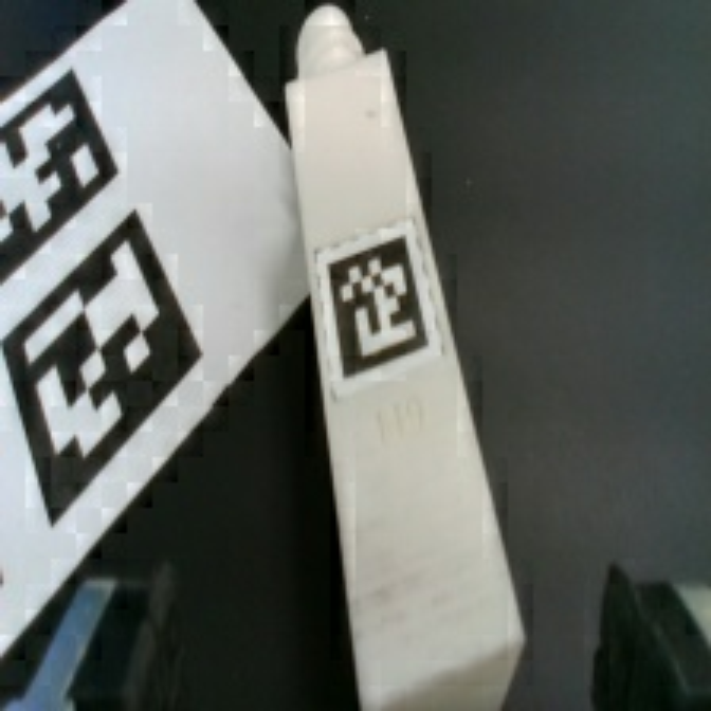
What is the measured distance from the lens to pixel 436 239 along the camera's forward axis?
0.16 m

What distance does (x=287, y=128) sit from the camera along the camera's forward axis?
18.6 centimetres

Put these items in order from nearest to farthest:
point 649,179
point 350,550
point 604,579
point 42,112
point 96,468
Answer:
point 350,550 → point 604,579 → point 96,468 → point 649,179 → point 42,112

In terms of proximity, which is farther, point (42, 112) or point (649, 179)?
point (42, 112)

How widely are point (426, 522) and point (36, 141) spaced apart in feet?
0.59

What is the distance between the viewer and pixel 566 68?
0.18 metres

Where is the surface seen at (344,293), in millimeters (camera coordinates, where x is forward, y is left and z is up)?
(118, 4, 8)

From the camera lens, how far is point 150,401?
0.15 meters

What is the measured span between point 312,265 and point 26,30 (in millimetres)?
178

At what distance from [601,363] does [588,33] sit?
0.09 meters

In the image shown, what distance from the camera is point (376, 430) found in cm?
10.5

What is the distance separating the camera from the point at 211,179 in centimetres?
17.9

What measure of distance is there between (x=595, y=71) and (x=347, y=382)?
5.08 inches

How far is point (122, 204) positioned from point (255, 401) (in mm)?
72

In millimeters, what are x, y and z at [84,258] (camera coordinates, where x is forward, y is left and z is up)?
(170, 93, 17)

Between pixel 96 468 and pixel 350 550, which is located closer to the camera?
pixel 350 550

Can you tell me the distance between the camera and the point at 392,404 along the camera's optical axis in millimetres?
107

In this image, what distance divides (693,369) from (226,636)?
131 millimetres

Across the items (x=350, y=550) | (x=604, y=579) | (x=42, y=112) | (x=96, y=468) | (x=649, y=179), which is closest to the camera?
(x=350, y=550)

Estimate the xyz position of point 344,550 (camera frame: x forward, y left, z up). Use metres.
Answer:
(0.097, 0.003, -0.022)

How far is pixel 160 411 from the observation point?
0.15 m

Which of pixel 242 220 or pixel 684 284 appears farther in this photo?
pixel 242 220

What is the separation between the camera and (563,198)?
163mm
